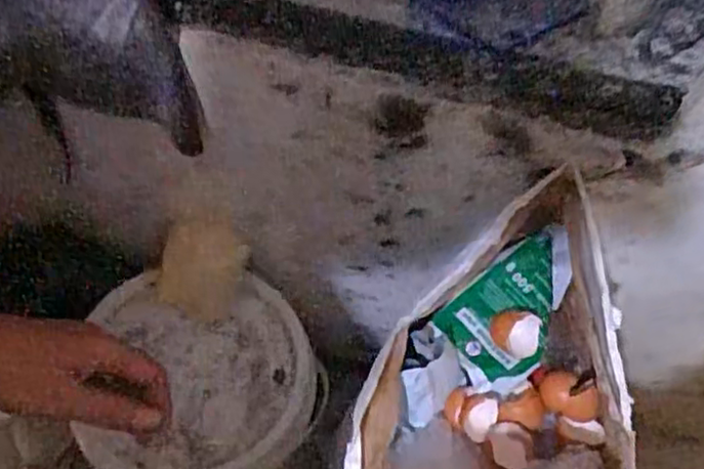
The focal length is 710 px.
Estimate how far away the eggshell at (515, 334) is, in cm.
62.8
